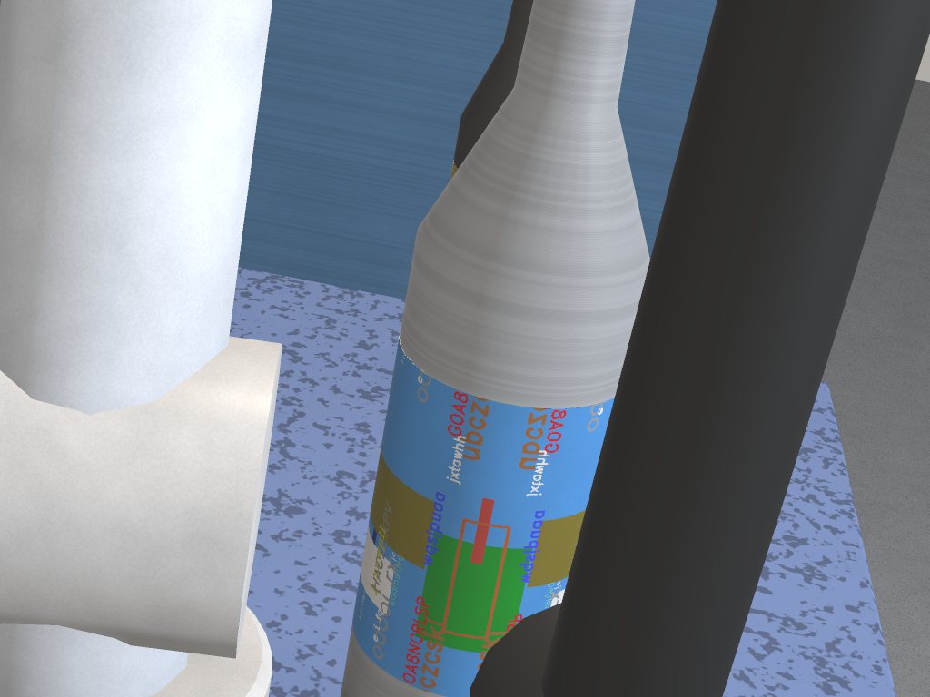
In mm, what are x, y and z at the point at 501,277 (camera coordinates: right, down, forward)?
(11, -21, 500)

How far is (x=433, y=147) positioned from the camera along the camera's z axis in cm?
116.8

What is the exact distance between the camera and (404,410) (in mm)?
536

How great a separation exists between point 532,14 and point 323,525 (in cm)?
29.4

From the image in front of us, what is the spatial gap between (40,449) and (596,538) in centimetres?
17.0

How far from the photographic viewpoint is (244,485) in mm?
491

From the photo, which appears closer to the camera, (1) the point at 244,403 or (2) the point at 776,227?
(2) the point at 776,227

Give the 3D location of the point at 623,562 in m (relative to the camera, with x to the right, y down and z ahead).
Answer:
(0.039, 0.052, 0.411)

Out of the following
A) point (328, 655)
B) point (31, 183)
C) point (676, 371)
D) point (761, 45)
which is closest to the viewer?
point (761, 45)

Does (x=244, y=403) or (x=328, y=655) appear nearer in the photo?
(x=244, y=403)

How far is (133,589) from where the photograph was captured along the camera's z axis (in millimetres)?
496

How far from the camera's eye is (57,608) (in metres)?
0.50

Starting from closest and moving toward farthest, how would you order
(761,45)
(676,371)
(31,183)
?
(761,45)
(676,371)
(31,183)

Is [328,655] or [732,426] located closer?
[732,426]

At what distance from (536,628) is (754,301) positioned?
0.433ft

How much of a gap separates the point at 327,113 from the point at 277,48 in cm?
5.6

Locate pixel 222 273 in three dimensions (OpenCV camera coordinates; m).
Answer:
(-0.073, -0.023, 0.506)

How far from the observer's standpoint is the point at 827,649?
69.8 cm

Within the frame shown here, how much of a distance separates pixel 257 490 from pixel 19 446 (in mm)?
69

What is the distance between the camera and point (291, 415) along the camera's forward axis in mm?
808

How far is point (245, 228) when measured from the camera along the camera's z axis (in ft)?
3.96

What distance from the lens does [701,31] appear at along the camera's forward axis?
1.12 meters

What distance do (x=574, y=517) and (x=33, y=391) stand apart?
0.571 feet
